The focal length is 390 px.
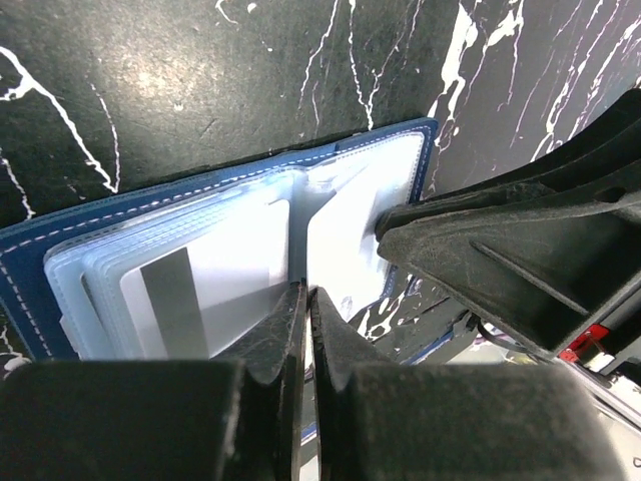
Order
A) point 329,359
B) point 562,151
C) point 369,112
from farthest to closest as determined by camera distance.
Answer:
point 562,151 → point 369,112 → point 329,359

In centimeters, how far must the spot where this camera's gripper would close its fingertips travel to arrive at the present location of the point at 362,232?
3.6

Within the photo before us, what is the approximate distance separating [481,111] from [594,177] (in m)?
0.063

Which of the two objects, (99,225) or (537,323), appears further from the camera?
(537,323)

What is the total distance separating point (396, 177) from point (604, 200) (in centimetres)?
7.2

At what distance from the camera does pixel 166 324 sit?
113 millimetres

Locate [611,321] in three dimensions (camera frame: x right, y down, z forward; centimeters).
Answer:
(11.3, 2.9, 14.7)

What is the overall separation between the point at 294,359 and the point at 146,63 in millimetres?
72

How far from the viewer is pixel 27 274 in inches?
3.54

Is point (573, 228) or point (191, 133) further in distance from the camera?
point (573, 228)

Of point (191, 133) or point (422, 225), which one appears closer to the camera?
point (191, 133)

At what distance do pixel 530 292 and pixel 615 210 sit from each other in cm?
4.3

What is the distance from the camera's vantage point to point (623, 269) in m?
0.138

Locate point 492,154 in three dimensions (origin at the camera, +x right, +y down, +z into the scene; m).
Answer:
(0.103, -0.051, 0.225)

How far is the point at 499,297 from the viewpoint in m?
0.161

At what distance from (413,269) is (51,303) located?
0.126 meters

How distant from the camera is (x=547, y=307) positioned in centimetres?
15.7

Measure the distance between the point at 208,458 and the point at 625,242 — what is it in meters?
0.163

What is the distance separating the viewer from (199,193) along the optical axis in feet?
0.360

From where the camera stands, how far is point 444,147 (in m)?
0.187

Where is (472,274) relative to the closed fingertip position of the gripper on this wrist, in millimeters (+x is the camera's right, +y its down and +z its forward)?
(66, -6, 9)

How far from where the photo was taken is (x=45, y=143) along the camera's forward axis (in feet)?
0.271

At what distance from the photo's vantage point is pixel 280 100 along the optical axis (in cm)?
11.4

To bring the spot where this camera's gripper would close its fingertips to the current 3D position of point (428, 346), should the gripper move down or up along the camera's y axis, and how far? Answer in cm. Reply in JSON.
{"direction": "down", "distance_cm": 7.6}

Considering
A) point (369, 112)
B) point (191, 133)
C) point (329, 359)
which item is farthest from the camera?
point (369, 112)

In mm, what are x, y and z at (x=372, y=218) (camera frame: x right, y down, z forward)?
(25, -10, 167)

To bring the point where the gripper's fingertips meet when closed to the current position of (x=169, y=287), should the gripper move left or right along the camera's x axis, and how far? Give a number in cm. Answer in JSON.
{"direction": "left", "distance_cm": 3.8}
